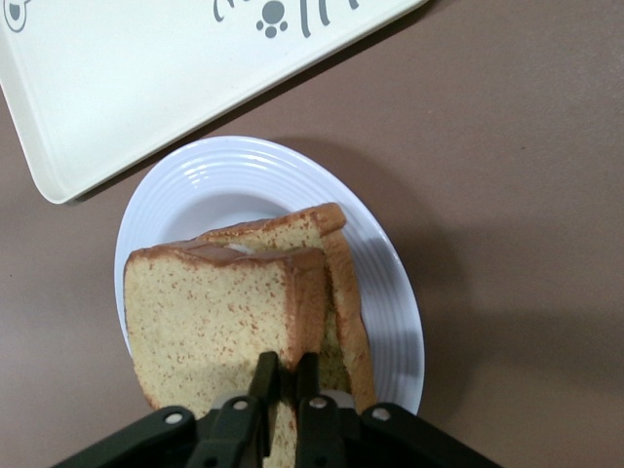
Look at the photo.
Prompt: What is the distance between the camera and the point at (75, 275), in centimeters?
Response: It's about 35.7 centimeters away.

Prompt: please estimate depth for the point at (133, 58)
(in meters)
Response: Its depth is about 0.268 meters.

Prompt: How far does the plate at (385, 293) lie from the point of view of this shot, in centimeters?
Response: Roughly 17.5 centimeters from the viewpoint.

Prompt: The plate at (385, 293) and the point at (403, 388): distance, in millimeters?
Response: About 46 millimeters apart.

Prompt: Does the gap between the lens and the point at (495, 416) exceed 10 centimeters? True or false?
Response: true

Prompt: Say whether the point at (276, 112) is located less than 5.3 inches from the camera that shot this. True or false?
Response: false

